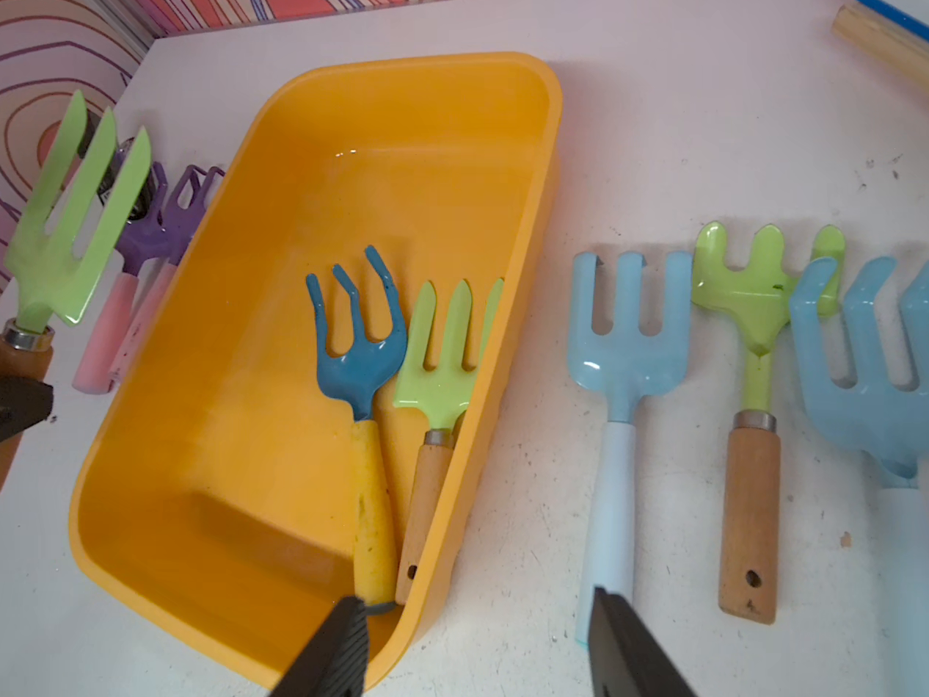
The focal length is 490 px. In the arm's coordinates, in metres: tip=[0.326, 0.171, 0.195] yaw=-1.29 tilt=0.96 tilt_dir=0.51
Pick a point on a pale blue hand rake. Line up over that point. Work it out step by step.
Pale blue hand rake: at (882, 419)
Going straight down, the gripper lands at: (595, 611)
Offset right in the picture ≈ 0.142 m
Offset up in the picture ≈ 0.077 m
Picture right, in the arm's axes = (cos(yaw), sin(yaw)) = (cos(-1.29), sin(-1.29)) = (0.277, -0.961)
Picture up, in the arm's axes = (-sin(yaw), cos(yaw)) = (0.961, 0.277)
Move = offset right × picture right + offset up × picture up = 0.142 × (0.277, -0.961) + 0.077 × (0.961, 0.277) = (0.113, -0.115) m
New position = tip + move = (0.326, 0.171) + (0.113, -0.115) = (0.439, 0.056) m
Distance to move = √(0.113² + (-0.115)²) = 0.161 m
Lined up already (within 0.02 m)? 0.161 ≥ 0.02, so no
